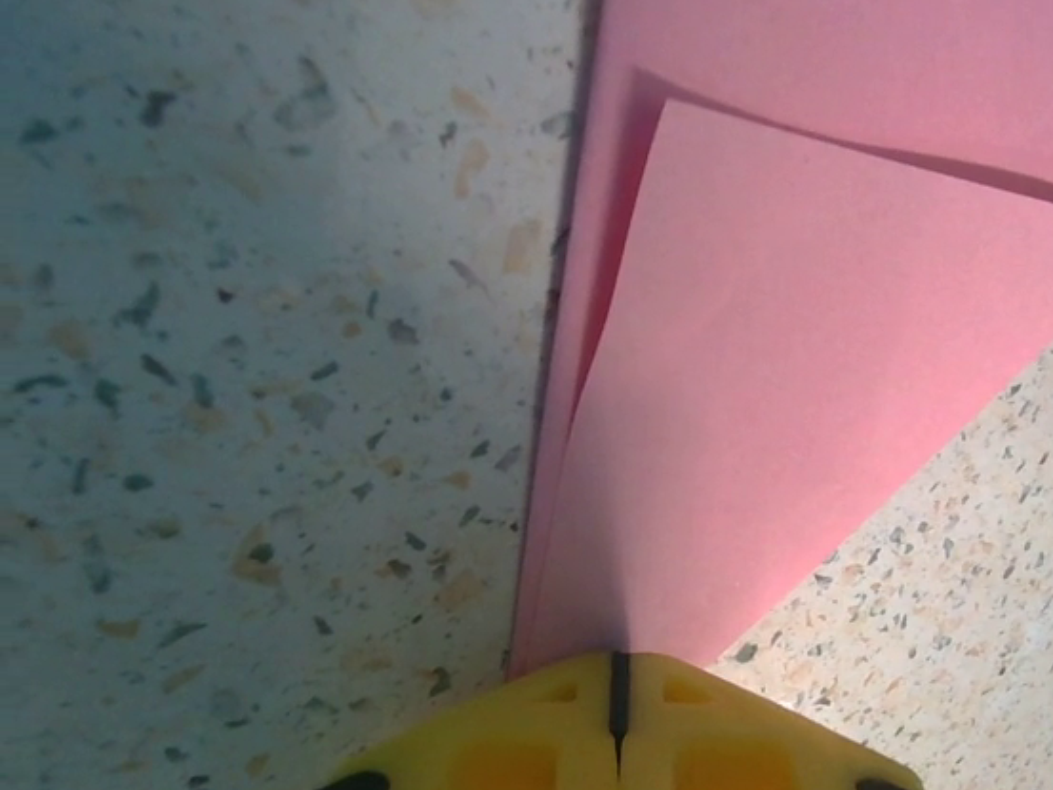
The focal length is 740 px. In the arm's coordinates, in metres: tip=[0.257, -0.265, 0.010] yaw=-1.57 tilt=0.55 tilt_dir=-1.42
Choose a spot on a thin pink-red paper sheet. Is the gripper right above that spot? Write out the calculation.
Thin pink-red paper sheet: at (865, 179)
Where the gripper would land: (612, 685)
Offset right in the picture: about 0.032 m
Offset up in the picture: about 0.060 m
Picture right, in the arm's axes = (cos(yaw), sin(yaw)) = (cos(-1.57), sin(-1.57)) = (0.001, -1.000)
Picture up, in the arm's axes = (-sin(yaw), cos(yaw)) = (1.000, 0.001)
Move = offset right * picture right + offset up * picture up = 0.032 * (0.001, -1.000) + 0.060 * (1.000, 0.001) = (0.060, -0.032) m
Target = tip + move = (0.257, -0.265) + (0.060, -0.032) = (0.317, -0.297) m
Length of the move = sqrt(0.060^2 + (-0.032)^2) = 0.068 m
Lined up (within 0.02 m)? 0.068 >= 0.02, so no
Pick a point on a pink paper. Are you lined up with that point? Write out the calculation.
Pink paper: at (1042, 80)
Where the gripper would land: (612, 685)
Offset right in the picture: about 0.062 m
Offset up in the picture: about 0.071 m
Picture right, in the arm's axes = (cos(yaw), sin(yaw)) = (cos(-1.57), sin(-1.57)) = (0.001, -1.000)
Picture up, in the arm's axes = (-sin(yaw), cos(yaw)) = (1.000, 0.001)
Move = offset right * picture right + offset up * picture up = 0.062 * (0.001, -1.000) + 0.071 * (1.000, 0.001) = (0.071, -0.062) m
Target = tip + move = (0.257, -0.265) + (0.071, -0.062) = (0.328, -0.327) m
Length of the move = sqrt(0.071^2 + (-0.062)^2) = 0.094 m
Lined up (within 0.02 m)? 0.094 >= 0.02, so no
